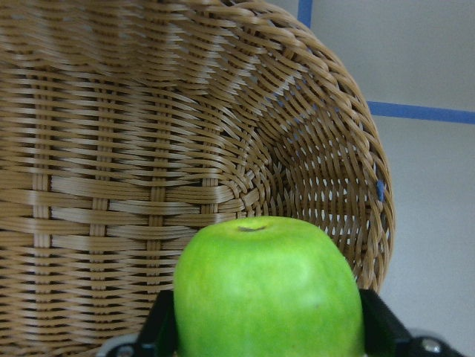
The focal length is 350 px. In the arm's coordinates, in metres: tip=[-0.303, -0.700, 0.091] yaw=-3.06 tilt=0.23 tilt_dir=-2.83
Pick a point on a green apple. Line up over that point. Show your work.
Green apple: pixel (266, 291)
Where the gripper would land: (264, 303)
Offset right in the picture ≈ -0.008 m
Offset up in the picture ≈ 0.019 m
Picture right, in the arm's axes = (cos(yaw), sin(yaw)) = (cos(-3.06), sin(-3.06)) = (-0.997, -0.082)
Picture up, in the arm's axes = (-sin(yaw), cos(yaw)) = (0.082, -0.997)
Move = offset right * picture right + offset up * picture up = -0.008 * (-0.997, -0.082) + 0.019 * (0.082, -0.997) = (0.010, -0.018) m
New position = tip + move = (-0.303, -0.700) + (0.010, -0.018) = (-0.293, -0.718) m
Distance to move = sqrt(0.010^2 + (-0.018)^2) = 0.021 m
Lined up before moving (within 0.02 m)? 0.021 >= 0.02, so no
